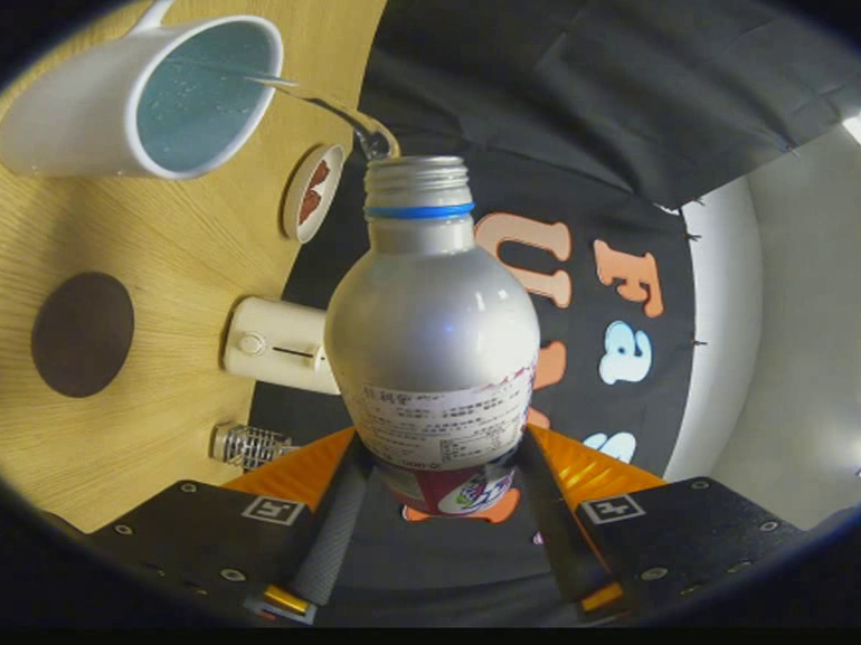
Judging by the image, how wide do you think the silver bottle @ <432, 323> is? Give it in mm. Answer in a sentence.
The real-world width of the silver bottle @ <432, 323> is close to 61 mm.
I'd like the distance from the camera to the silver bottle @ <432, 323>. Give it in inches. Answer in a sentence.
The depth of the silver bottle @ <432, 323> is 3.5 in.
